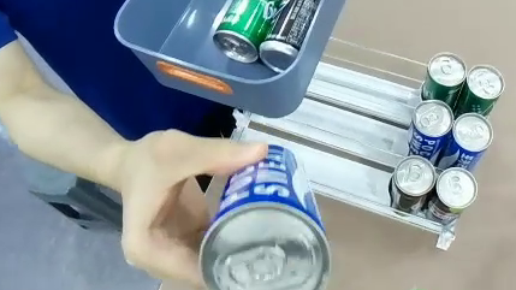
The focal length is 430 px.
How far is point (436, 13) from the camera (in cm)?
72.8
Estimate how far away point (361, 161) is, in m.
0.659
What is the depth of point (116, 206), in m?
1.483
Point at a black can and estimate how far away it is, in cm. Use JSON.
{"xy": [298, 1], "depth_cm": 40.6}
